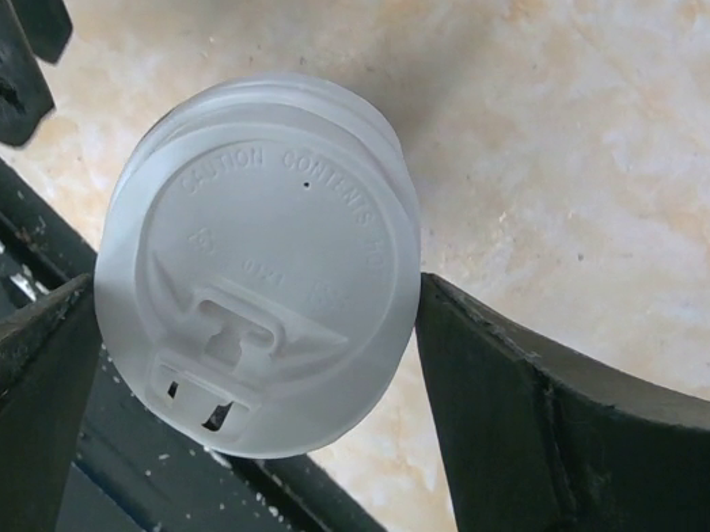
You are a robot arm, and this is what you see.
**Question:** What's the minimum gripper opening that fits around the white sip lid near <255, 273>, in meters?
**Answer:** 0.074 metres

